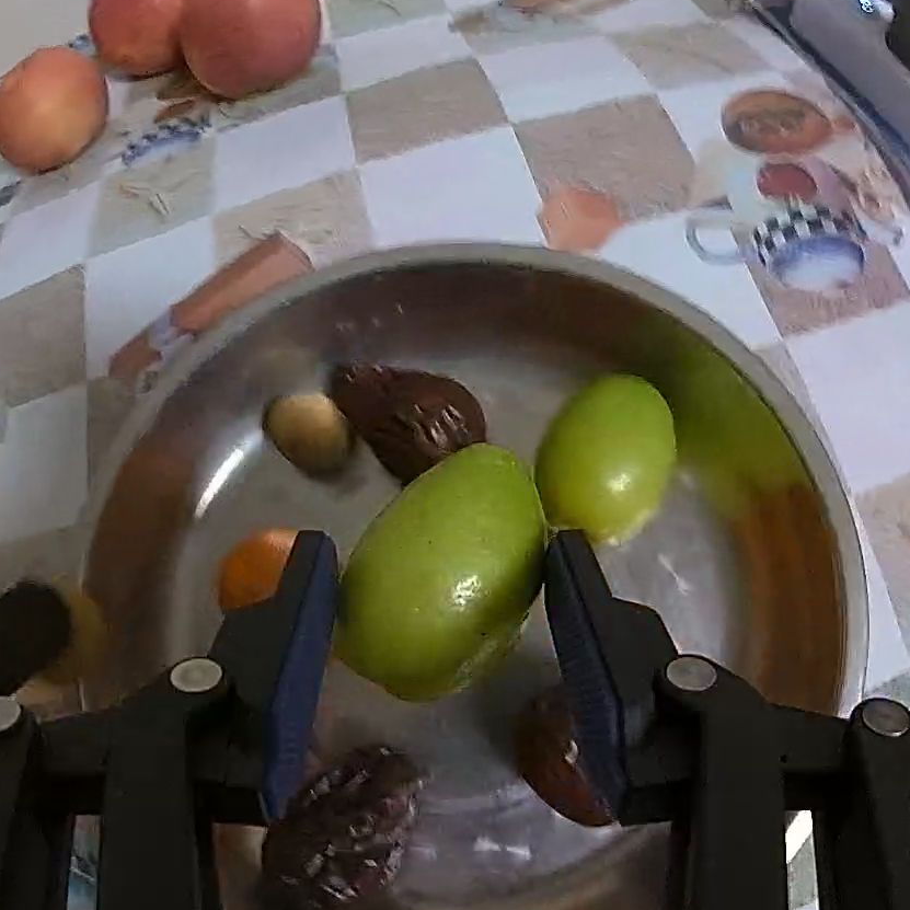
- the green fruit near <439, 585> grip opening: 0.033 m
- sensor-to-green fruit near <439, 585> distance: 0.111 m
